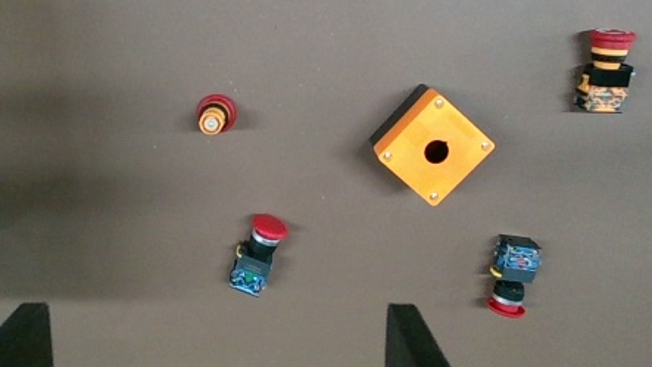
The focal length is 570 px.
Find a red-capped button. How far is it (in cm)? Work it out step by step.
Location: (267, 226)
Edges: (252, 222), (287, 233)
Size in the image = sqrt((287 - 252)^2 + (233 - 222)^2) = 37 px
Real size: about 3.7 cm
Distance from the camera = focal length * real size / size in the image = 570 * 3.7 / 37 = 57.0 cm
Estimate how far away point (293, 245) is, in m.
0.598
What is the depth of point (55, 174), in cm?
58.9
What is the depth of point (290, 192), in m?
0.584
